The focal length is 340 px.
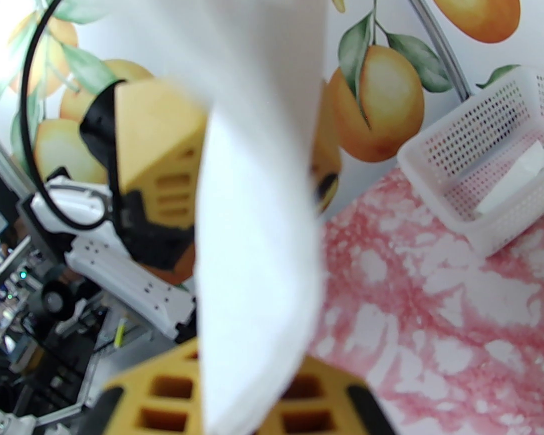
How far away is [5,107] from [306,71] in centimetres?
81.5

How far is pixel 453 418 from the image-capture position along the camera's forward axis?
24.9 cm

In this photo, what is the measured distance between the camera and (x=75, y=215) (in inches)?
12.61

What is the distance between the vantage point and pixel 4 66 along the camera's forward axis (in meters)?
0.505

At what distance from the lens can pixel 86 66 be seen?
1.847 ft

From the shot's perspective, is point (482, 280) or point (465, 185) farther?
point (465, 185)

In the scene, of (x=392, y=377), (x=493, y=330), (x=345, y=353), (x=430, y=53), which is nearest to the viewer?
(x=493, y=330)

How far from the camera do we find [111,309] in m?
1.071

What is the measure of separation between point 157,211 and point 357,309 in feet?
1.403

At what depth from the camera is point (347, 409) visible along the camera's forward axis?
0.195 ft

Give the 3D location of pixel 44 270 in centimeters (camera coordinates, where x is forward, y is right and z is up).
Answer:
(79.0, -65.1, -17.1)

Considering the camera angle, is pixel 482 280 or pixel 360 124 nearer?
pixel 482 280

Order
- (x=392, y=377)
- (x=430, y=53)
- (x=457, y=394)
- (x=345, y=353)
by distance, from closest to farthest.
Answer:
(x=457, y=394) → (x=392, y=377) → (x=345, y=353) → (x=430, y=53)

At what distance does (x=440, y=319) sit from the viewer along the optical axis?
36.2 centimetres

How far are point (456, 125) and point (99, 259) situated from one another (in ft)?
1.977

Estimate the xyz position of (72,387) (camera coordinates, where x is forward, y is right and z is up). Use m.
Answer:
(2.538, -1.918, -1.772)

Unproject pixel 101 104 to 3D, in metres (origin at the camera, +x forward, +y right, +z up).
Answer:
(0.202, -0.118, 0.078)

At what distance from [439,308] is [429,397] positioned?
123mm

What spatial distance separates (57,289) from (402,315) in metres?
0.908

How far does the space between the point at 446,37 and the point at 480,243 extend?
0.597 meters

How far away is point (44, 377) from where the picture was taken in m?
2.178

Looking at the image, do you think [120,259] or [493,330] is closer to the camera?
[493,330]

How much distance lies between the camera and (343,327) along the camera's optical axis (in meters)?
0.463
